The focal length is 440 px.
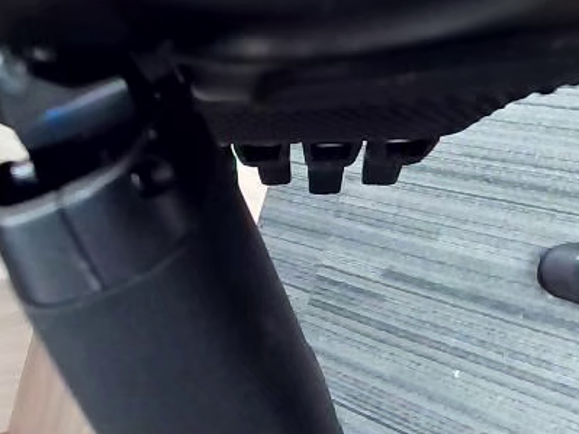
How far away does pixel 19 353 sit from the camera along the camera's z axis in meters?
0.734

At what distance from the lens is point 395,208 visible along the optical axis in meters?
0.627

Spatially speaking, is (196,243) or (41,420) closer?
(196,243)

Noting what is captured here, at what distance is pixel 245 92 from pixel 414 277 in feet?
1.904

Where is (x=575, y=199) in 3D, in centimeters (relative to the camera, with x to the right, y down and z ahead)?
(33.4, -1.9, 54.9)

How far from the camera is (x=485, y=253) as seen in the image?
0.575 meters

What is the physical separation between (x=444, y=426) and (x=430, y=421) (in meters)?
0.017

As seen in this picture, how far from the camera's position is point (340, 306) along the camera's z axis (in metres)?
0.634

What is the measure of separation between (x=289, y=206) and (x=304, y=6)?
0.646m

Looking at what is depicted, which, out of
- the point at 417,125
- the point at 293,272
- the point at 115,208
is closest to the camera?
the point at 115,208

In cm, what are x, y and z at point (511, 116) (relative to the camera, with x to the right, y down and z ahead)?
(27.7, -12.4, 59.0)

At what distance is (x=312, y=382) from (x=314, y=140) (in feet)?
0.137

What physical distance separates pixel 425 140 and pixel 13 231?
7.8 centimetres

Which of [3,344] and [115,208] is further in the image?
[3,344]

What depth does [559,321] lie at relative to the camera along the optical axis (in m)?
0.533

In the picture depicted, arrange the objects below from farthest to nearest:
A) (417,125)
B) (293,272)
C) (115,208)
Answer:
(293,272)
(417,125)
(115,208)

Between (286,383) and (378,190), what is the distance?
595mm

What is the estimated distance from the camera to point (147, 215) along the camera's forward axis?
5.0 cm

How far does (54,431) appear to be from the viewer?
0.696 metres

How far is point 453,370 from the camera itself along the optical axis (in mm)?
565

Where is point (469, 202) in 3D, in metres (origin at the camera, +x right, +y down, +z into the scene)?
(0.231, -0.017, 0.592)

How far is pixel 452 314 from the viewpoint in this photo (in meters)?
0.577
